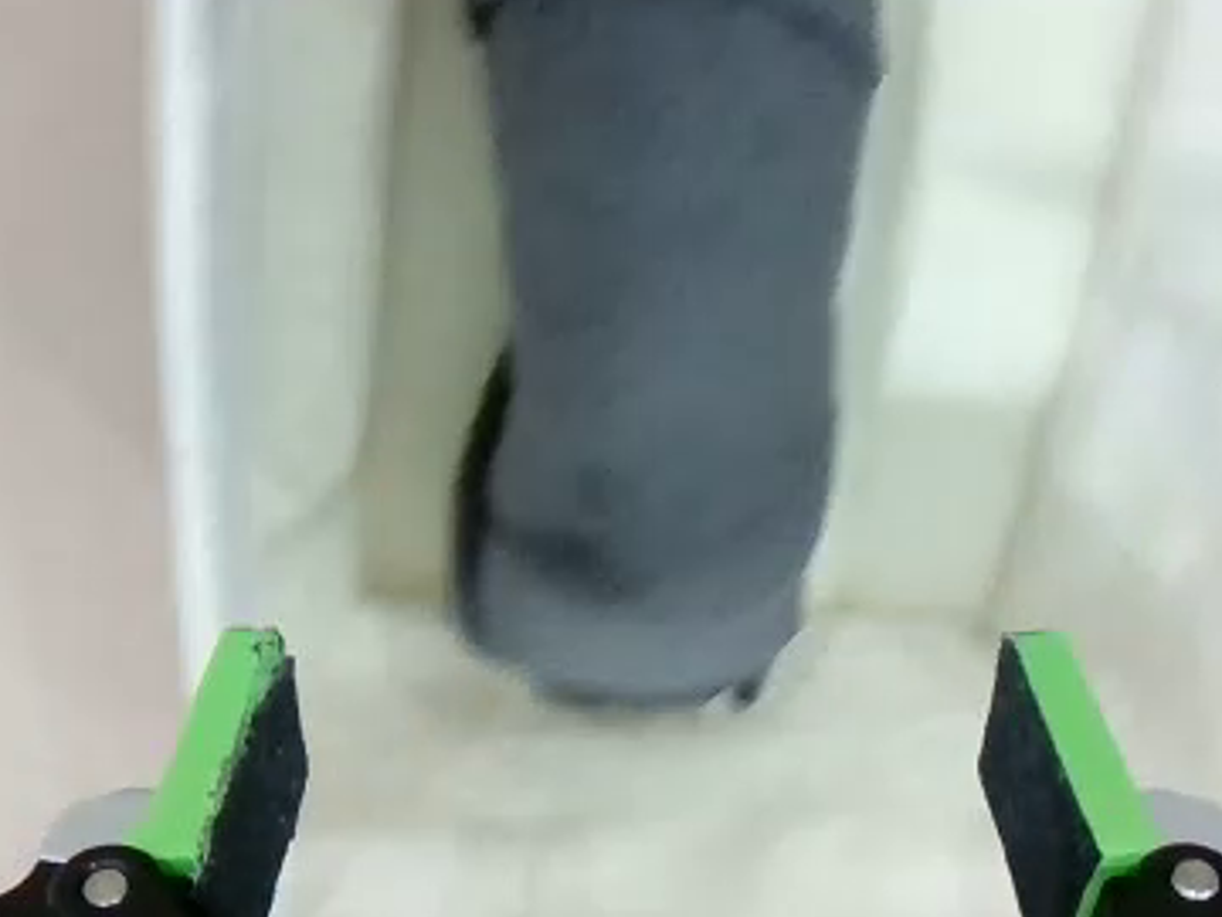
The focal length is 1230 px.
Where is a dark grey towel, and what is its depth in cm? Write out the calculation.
Pixel: (667, 300)
Endpoints: (499, 204), (852, 211)
Apparent span = sqrt((852 - 499)**2 + (211 - 204)**2) = 353 px
True span ~ 6.8 cm
Depth = focal length * true span / apparent span = 1230 * 6.8 / 353 = 23.7 cm
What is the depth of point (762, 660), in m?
0.263
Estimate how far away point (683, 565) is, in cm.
24.6
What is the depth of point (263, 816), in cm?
11.7
